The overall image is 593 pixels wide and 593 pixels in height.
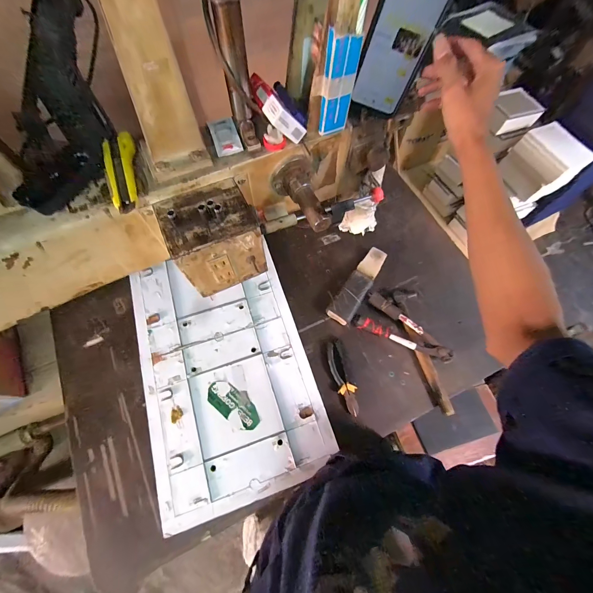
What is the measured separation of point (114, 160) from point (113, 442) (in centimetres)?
50.8

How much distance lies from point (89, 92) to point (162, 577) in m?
1.59

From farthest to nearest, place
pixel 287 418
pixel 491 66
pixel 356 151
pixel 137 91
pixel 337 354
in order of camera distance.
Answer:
pixel 337 354 > pixel 287 418 > pixel 356 151 > pixel 491 66 > pixel 137 91

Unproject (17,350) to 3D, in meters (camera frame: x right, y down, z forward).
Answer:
(-0.769, 0.149, 0.750)

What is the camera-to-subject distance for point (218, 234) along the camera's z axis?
1.159ft

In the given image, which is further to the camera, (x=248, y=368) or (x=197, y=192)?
(x=248, y=368)

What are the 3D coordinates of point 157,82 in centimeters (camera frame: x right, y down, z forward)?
(-14.7, -22.6, 28.8)

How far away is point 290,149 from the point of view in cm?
40.1

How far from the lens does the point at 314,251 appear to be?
701 millimetres

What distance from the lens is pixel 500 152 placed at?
1.35 meters

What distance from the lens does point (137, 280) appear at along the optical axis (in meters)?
0.65

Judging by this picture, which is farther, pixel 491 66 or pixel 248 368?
pixel 248 368

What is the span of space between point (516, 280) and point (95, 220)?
527 mm

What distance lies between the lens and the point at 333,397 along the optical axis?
560mm

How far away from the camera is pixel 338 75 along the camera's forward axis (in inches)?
13.11

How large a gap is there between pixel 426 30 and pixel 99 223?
1.606 feet

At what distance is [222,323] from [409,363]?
1.394 ft

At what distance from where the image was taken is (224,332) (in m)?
0.60

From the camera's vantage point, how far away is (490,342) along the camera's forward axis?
334 millimetres

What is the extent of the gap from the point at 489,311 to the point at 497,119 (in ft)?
4.54

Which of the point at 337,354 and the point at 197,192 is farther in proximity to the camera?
the point at 337,354

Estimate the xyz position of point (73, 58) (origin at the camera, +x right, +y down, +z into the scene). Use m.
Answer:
(-0.357, -0.379, 0.434)

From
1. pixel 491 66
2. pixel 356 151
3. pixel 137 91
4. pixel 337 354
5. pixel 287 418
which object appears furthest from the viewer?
pixel 337 354
